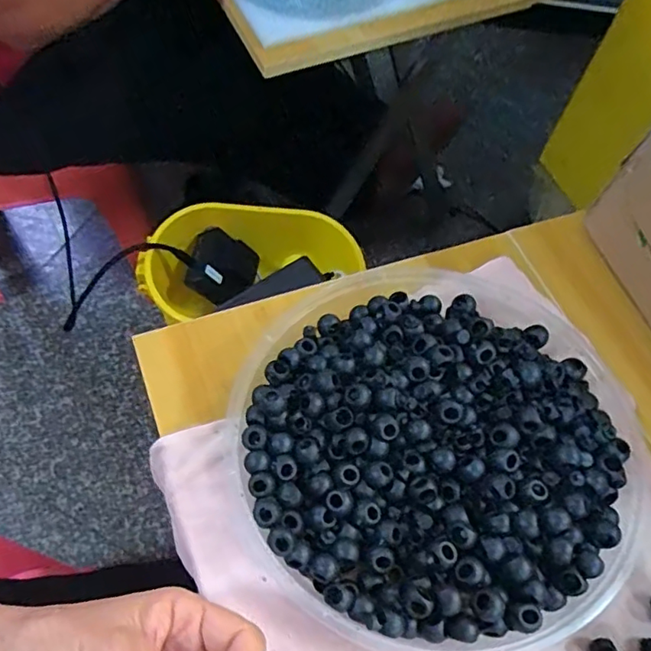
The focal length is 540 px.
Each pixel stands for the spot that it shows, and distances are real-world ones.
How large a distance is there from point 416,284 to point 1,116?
1.796 ft

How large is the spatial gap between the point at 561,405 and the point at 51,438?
805mm

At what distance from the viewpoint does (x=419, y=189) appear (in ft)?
3.981

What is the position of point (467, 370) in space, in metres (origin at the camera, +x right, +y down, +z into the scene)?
(0.084, 0.031, 0.336)

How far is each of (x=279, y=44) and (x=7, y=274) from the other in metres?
0.747

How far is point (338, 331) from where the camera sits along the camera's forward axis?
36.5cm

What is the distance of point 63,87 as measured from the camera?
63.1 cm

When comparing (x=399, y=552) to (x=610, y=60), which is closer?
(x=399, y=552)

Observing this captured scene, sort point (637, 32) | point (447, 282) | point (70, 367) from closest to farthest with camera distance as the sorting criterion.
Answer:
point (447, 282) → point (637, 32) → point (70, 367)

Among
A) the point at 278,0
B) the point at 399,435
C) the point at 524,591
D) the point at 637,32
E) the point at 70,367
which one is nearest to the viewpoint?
the point at 524,591

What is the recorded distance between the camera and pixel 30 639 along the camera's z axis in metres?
0.204

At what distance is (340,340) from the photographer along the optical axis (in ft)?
1.173

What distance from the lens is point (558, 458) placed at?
304 millimetres

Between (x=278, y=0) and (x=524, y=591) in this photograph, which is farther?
(x=278, y=0)

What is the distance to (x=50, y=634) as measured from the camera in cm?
20.3

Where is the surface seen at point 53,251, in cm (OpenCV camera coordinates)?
(-55.3, -14.1, 109.9)

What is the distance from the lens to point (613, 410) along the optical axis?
347mm

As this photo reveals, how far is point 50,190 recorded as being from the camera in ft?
2.533

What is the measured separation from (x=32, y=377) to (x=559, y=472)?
880 millimetres

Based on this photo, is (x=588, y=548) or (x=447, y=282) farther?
(x=447, y=282)

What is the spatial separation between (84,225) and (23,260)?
138 mm

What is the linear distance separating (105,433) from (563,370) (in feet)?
2.463

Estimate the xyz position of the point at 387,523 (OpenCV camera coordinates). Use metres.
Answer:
(0.035, 0.113, 0.295)
